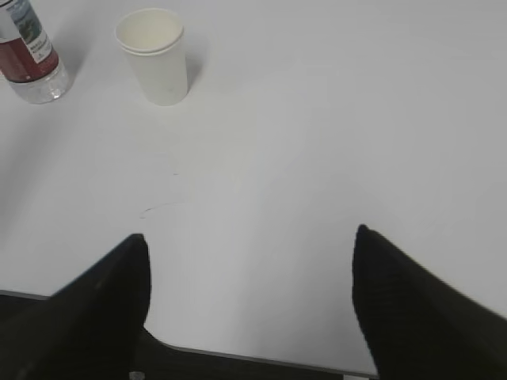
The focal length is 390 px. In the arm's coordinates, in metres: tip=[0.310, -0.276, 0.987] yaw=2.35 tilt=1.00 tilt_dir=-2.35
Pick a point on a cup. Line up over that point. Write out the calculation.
Cup: at (148, 33)
Where the gripper would land: (253, 361)
Error right in the picture ≈ -0.114 m
Error up in the picture ≈ 0.332 m
Picture right, in the arm's axes = (cos(yaw), sin(yaw)) = (cos(2.35), sin(2.35)) = (-0.703, 0.711)
Picture up, in the arm's axes = (-sin(yaw), cos(yaw)) = (-0.711, -0.703)
Move = error right × picture right + error up × picture up = -0.114 × (-0.703, 0.711) + 0.332 × (-0.711, -0.703) = (-0.156, -0.314) m
New position = tip + move = (0.310, -0.276) + (-0.156, -0.314) = (0.154, -0.590) m
Length of the move = √((-0.156)² + (-0.314)²) = 0.351 m
Lined up before moving (within 0.02 m)? 0.351 ≥ 0.02, so no
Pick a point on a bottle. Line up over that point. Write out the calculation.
Bottle: at (32, 67)
Where the gripper would land: (253, 361)
Error right in the picture ≈ -0.238 m
Error up in the picture ≈ 0.291 m
Picture right, in the arm's axes = (cos(yaw), sin(yaw)) = (cos(2.35), sin(2.35)) = (-0.703, 0.711)
Picture up, in the arm's axes = (-sin(yaw), cos(yaw)) = (-0.711, -0.703)
Move = error right × picture right + error up × picture up = -0.238 × (-0.703, 0.711) + 0.291 × (-0.711, -0.703) = (-0.040, -0.374) m
New position = tip + move = (0.310, -0.276) + (-0.040, -0.374) = (0.270, -0.650) m
Length of the move = √((-0.040)² + (-0.374)²) = 0.376 m
Lined up before moving (within 0.02 m)? 0.376 ≥ 0.02, so no
